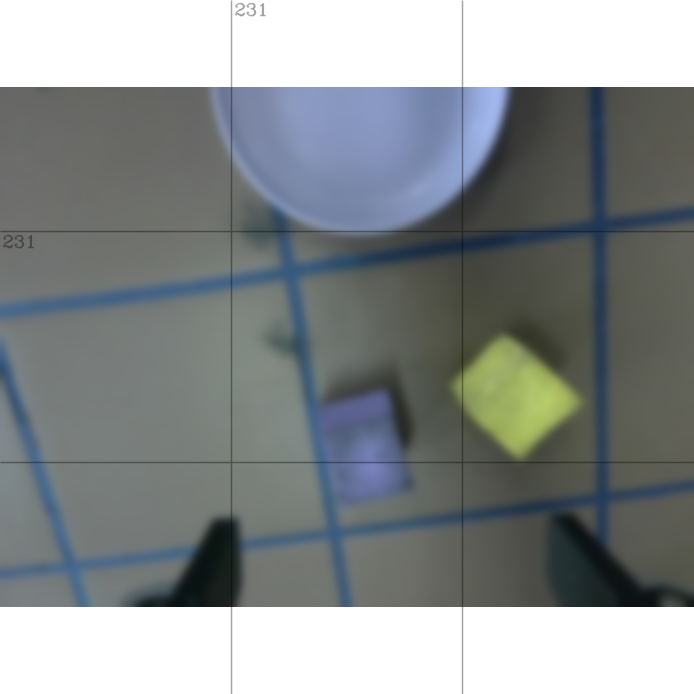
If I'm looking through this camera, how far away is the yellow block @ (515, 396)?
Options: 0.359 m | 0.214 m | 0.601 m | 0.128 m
0.359 m
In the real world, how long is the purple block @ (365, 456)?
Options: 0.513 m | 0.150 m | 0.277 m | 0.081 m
0.081 m
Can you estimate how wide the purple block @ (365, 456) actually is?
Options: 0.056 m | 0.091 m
0.056 m
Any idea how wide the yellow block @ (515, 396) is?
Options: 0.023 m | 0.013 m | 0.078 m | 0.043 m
0.078 m
